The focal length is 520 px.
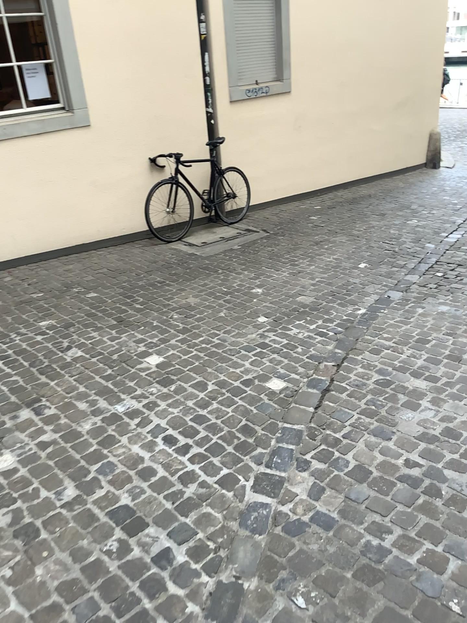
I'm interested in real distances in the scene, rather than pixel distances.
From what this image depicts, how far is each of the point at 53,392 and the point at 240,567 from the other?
1.55 m

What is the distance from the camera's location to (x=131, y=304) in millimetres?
4020

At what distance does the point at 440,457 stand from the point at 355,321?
60.1 inches

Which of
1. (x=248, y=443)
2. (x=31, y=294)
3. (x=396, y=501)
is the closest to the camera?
(x=396, y=501)

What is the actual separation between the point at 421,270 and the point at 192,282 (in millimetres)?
2028

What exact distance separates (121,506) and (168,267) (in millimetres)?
3009

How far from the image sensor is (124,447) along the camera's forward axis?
94.7 inches

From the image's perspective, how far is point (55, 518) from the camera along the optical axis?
6.62ft

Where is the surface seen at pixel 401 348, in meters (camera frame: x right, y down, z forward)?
(1.06, 0.27, 3.25)

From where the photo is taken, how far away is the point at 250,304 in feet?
13.1

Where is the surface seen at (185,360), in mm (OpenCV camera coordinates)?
(-291, 339, 3170)

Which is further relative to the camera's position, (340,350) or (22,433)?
(340,350)

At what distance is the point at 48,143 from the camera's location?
491 centimetres

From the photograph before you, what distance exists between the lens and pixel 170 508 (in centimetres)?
206

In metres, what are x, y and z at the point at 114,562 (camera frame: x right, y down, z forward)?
(-0.42, 0.91, 1.83)

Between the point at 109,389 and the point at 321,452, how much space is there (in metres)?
1.23

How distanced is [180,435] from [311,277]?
2.42 m

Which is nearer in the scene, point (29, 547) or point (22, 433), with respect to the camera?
point (29, 547)

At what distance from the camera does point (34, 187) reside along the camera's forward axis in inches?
193

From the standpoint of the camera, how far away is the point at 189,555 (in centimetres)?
185

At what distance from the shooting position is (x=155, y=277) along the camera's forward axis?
4.60m

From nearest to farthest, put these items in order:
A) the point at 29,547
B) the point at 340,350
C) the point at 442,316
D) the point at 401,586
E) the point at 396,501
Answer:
the point at 401,586 < the point at 29,547 < the point at 396,501 < the point at 340,350 < the point at 442,316

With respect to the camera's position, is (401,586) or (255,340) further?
(255,340)
